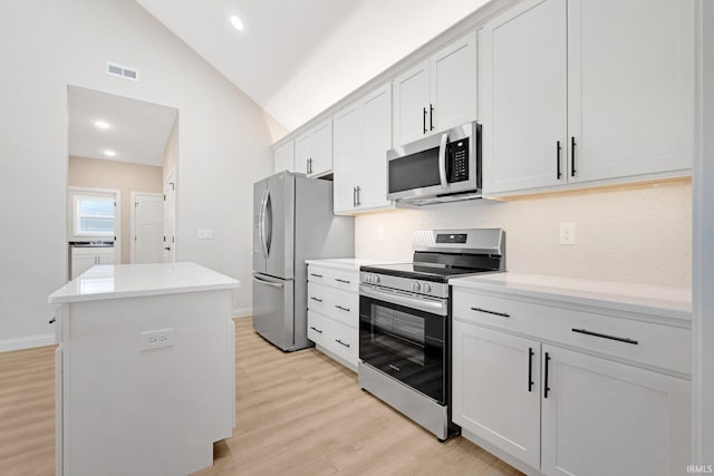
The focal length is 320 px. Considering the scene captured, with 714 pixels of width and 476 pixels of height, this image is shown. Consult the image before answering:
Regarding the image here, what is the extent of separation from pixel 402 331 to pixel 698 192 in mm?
1577

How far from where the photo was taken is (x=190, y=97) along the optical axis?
421 cm

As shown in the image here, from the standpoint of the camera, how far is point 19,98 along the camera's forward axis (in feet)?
10.7

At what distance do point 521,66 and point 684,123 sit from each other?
812 millimetres

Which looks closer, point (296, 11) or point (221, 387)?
point (221, 387)

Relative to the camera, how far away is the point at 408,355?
198cm

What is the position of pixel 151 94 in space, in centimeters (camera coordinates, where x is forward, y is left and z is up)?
(396, 253, 177)

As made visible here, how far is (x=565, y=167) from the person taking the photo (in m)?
1.61

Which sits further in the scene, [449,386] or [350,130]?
[350,130]

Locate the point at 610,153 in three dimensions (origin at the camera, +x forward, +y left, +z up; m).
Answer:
(1.46, -1.15, 0.38)

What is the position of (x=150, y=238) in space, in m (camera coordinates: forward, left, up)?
(6.91, 4.44, 0.00)

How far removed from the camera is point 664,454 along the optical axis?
1.07 metres

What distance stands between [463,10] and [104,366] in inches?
117

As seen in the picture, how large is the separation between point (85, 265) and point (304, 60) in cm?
600

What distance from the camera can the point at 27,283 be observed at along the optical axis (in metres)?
3.32

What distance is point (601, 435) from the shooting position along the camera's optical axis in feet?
3.98

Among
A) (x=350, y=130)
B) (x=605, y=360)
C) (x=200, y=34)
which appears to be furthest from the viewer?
(x=200, y=34)

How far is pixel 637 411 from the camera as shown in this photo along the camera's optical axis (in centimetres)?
113

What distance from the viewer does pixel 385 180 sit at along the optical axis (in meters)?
2.71

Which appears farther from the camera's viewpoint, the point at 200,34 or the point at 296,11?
the point at 200,34

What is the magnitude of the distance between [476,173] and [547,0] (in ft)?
3.03

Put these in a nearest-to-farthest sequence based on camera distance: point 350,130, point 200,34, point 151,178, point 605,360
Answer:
point 605,360
point 350,130
point 200,34
point 151,178

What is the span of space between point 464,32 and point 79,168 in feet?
24.8
